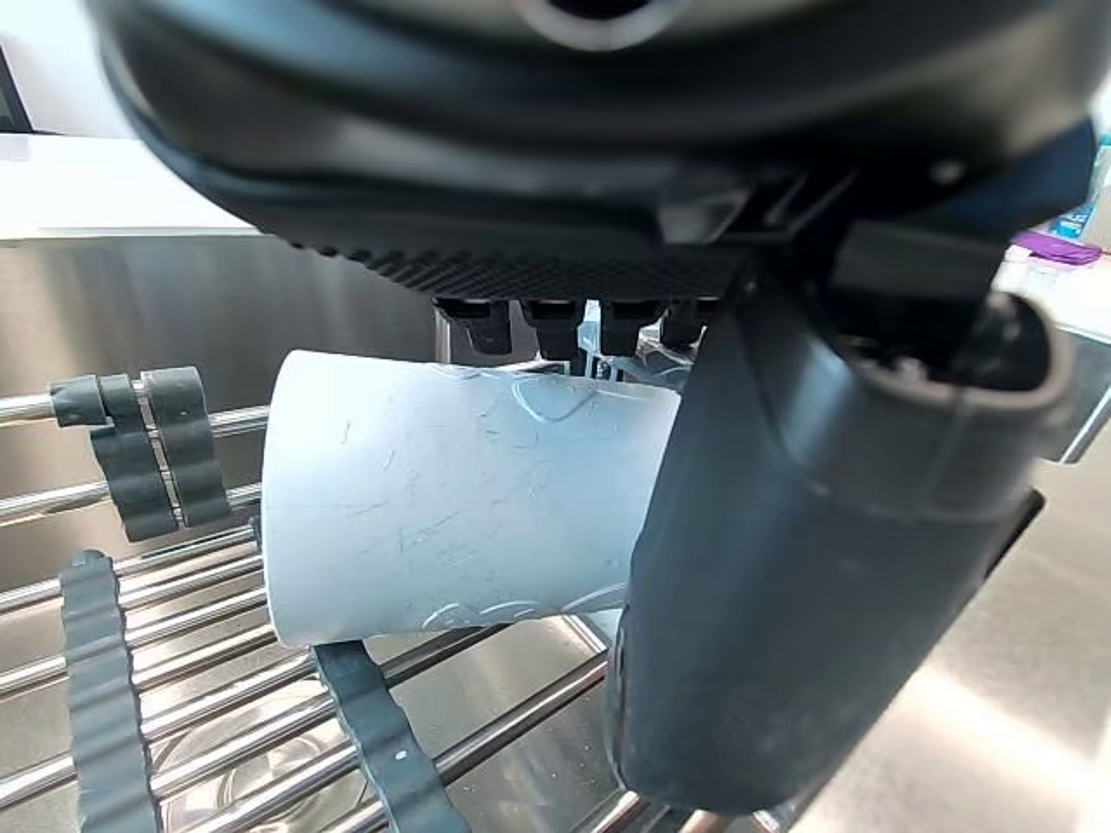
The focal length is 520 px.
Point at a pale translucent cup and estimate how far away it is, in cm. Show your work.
Location: (453, 493)
Opposite edges: (453, 627), (476, 369)
Size in the image = √((476 - 453)² + (627 - 369)²) = 259 px
True size ≈ 4.9 cm
Distance = focal length × true size / size in the image = 520 × 4.9 / 259 = 9.8 cm
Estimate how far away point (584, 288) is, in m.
0.074
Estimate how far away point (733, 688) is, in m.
0.065
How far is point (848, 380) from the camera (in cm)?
4.5
